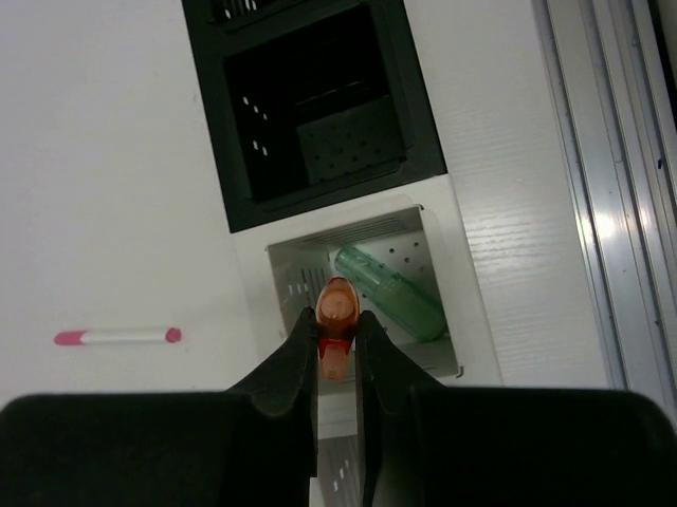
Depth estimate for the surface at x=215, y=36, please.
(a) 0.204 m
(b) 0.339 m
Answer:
(a) 0.204 m
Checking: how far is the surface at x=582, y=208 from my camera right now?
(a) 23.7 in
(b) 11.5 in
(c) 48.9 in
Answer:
(b) 11.5 in
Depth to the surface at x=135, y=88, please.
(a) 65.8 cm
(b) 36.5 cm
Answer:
(b) 36.5 cm
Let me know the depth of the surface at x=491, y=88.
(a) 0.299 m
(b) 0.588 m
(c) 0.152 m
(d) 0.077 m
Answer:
(a) 0.299 m
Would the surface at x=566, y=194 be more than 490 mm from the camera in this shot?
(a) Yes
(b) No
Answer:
(b) No
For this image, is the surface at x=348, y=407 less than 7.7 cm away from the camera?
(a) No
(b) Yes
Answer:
(a) No
